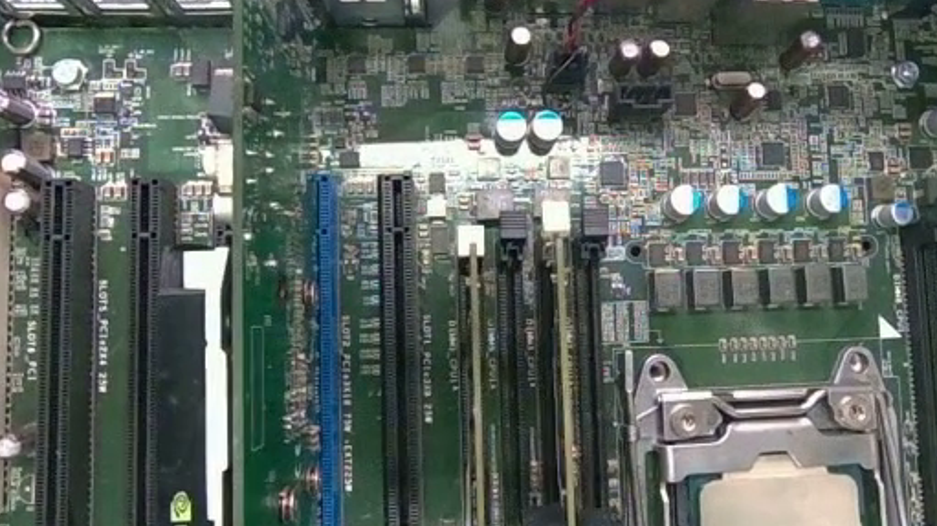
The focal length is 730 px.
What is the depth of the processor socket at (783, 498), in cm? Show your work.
Real size ≈ 7.6 cm
Opposite edges: (627, 504), (907, 494)
Size in the image = √((907 - 627)² + (504 - 494)²) = 280 px
Depth = focal length × real size / size in the image = 730 × 7.6 / 280 = 19.8 cm
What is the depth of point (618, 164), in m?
0.20
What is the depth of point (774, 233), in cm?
20.0
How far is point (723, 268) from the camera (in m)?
0.20
